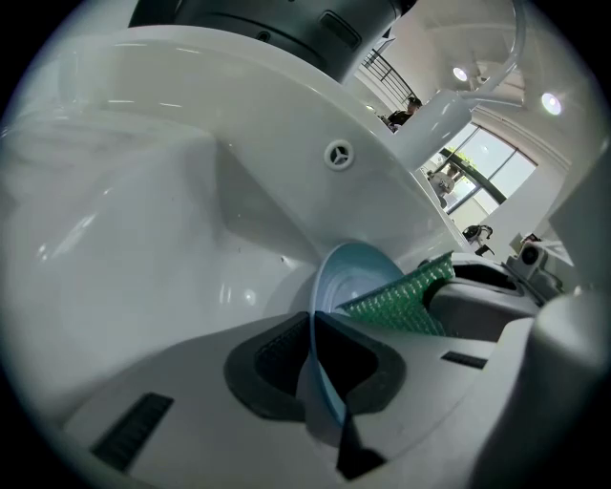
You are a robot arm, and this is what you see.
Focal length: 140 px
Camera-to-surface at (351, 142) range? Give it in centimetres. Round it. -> ~11 centimetres
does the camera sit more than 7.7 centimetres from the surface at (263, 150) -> yes
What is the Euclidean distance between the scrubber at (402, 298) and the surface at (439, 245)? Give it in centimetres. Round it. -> ~27 centimetres
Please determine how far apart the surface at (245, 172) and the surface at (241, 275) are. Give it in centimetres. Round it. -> ~9 centimetres
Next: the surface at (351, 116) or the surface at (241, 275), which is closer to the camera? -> the surface at (351, 116)
